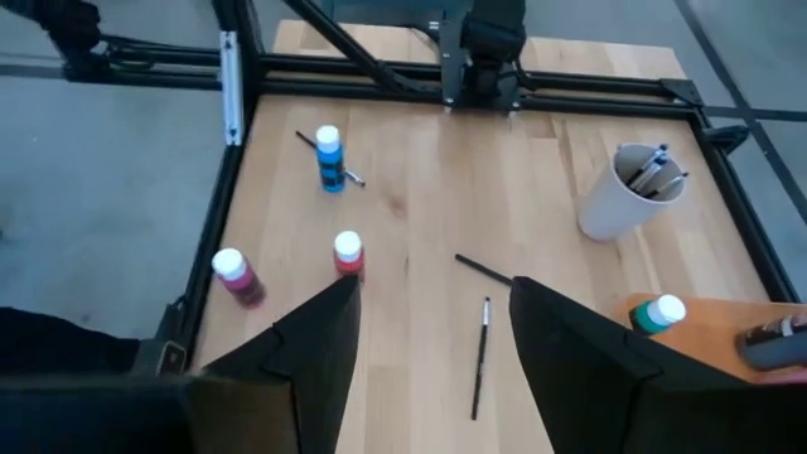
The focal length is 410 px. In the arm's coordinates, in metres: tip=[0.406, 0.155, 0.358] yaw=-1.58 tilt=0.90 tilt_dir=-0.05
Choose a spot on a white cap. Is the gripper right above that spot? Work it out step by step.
White cap: pixel (348, 241)
Where the gripper would land: (395, 425)
Offset right in the image ≈ -0.052 m
Offset up in the image ≈ 0.160 m
Image right, in the arm's axes = (cos(yaw), sin(yaw)) = (cos(-1.58), sin(-1.58)) = (-0.009, -1.000)
Image up, in the arm's axes = (-sin(yaw), cos(yaw)) = (1.000, -0.009)
Move = offset right · image right + offset up · image up = -0.052 · (-0.009, -1.000) + 0.160 · (1.000, -0.009) = (0.160, 0.051) m
Goal = tip + move = (0.406, 0.155) + (0.160, 0.051) = (0.566, 0.206) m
Distance to move = √(0.160² + 0.051²) = 0.168 m
Lined up (within 0.02 m)? 0.168 ≥ 0.02, so no
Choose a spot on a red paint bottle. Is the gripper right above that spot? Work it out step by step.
Red paint bottle: pixel (233, 270)
Where the gripper would land: (395, 425)
Offset right in the image ≈ -0.162 m
Offset up in the image ≈ 0.126 m
Image right, in the arm's axes = (cos(yaw), sin(yaw)) = (cos(-1.58), sin(-1.58)) = (-0.009, -1.000)
Image up, in the arm's axes = (-sin(yaw), cos(yaw)) = (1.000, -0.009)
Move = offset right · image right + offset up · image up = -0.162 · (-0.009, -1.000) + 0.126 · (1.000, -0.009) = (0.127, 0.161) m
Goal = tip + move = (0.406, 0.155) + (0.127, 0.161) = (0.533, 0.316) m
Distance to move = √(0.127² + 0.161²) = 0.205 m
Lined up (within 0.02 m)? 0.205 ≥ 0.02, so no
